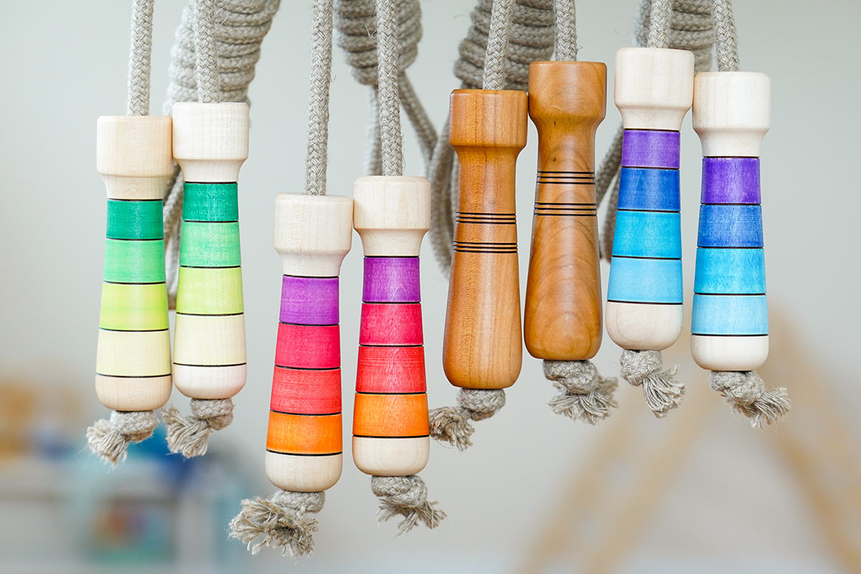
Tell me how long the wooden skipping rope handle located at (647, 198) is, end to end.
Approx. 0.125 meters.
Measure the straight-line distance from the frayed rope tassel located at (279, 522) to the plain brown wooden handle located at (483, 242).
Approx. 0.146 meters.
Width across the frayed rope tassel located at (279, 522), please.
Approx. 0.026 meters.
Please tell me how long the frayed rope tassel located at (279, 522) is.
Approx. 0.039 meters.
